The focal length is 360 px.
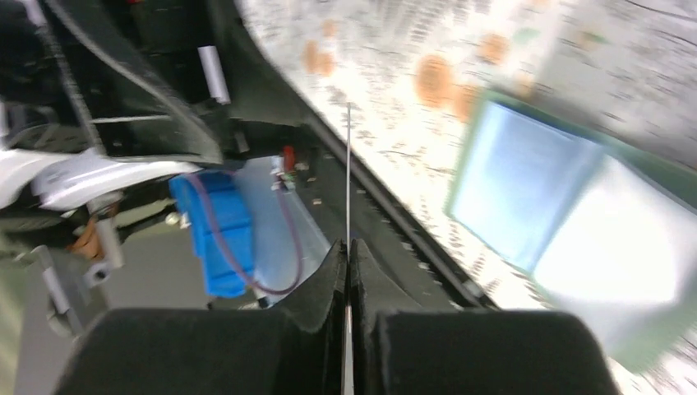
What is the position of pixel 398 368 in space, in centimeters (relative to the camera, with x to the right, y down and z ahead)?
(0.4, 1.4, 3.1)

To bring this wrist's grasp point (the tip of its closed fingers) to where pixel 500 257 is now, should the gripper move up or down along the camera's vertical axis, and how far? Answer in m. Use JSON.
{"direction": "down", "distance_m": 0.021}

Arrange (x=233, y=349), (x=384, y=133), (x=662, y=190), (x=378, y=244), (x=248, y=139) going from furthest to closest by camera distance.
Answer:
(x=248, y=139), (x=378, y=244), (x=384, y=133), (x=662, y=190), (x=233, y=349)

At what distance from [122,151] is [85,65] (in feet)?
0.15

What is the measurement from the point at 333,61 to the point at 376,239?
20.5cm

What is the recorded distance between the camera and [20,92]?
9.58 inches

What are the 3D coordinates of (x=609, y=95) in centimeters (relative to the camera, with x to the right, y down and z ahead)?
(13.3, -5.4, 18.1)

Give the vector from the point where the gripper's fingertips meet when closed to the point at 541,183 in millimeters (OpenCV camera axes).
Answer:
(115, -29, 63)

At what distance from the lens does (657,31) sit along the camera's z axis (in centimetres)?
16.1

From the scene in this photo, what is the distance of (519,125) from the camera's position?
21.5 cm

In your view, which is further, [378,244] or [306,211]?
[306,211]

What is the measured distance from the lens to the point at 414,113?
30.5 cm

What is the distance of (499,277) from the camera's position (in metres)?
0.26

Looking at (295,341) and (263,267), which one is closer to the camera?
(295,341)

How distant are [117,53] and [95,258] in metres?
0.83

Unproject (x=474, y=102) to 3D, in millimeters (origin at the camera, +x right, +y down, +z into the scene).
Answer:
(87, -70, 251)

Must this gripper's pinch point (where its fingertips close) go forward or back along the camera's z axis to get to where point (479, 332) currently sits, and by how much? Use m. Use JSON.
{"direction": "back", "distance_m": 0.117}

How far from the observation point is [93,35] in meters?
0.17

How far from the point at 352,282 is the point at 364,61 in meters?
0.30

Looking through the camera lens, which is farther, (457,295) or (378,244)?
(378,244)

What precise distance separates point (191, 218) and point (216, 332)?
88.9 cm

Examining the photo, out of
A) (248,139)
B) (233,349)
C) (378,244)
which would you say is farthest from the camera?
(248,139)

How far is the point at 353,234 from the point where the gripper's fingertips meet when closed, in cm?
28.6

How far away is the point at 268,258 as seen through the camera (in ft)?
2.52

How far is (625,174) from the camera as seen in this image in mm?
181

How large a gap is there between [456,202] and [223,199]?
69.5cm

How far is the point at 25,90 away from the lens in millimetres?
244
